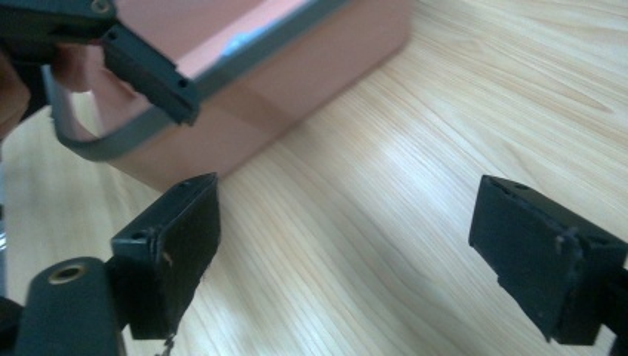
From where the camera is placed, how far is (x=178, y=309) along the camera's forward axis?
6.8cm

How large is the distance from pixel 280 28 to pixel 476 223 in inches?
5.80

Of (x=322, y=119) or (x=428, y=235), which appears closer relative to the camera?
(x=428, y=235)

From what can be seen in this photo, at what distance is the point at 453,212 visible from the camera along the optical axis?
0.191m

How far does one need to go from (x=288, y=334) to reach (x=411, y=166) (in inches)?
5.05

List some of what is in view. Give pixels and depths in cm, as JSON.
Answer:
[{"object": "pink bin", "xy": [311, 76], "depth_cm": 22.7}]

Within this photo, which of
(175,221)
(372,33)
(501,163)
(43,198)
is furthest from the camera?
(43,198)

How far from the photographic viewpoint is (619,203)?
170mm

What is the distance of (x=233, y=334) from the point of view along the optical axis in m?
0.192

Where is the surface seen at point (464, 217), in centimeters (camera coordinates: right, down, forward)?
(8.8, 2.3, 18.8)

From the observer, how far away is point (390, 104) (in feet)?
0.797

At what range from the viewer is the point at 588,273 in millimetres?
61

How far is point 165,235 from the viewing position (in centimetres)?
6.3

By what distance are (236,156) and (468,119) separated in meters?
0.166

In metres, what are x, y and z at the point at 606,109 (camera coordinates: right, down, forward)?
(0.181, -0.042, 0.197)

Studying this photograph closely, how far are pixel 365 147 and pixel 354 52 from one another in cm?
7.1

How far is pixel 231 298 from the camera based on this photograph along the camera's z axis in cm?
20.3

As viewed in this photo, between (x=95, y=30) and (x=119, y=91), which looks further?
(x=119, y=91)
